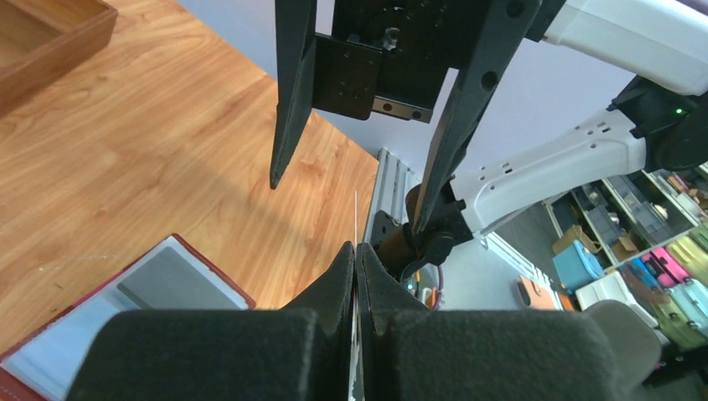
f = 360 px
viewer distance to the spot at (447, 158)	18 centimetres
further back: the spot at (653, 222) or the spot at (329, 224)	The spot at (653, 222)
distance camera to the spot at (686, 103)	32 centimetres
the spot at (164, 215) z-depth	35 centimetres
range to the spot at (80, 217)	30 centimetres
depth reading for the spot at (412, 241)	46 centimetres
